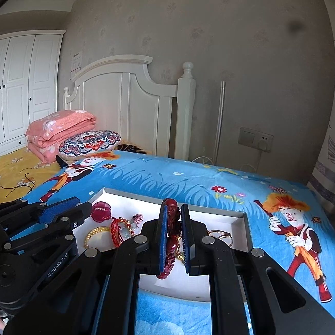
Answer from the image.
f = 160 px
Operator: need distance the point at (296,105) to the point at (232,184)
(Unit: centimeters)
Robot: approx. 55.6 cm
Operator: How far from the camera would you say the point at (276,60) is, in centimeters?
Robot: approx. 49.3 cm
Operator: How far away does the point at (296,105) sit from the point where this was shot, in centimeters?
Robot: approx. 52.0 cm
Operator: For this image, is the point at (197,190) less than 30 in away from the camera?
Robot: yes
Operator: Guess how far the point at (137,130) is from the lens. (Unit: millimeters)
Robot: approx. 1006 mm
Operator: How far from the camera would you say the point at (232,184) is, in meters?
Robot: approx. 0.415 m
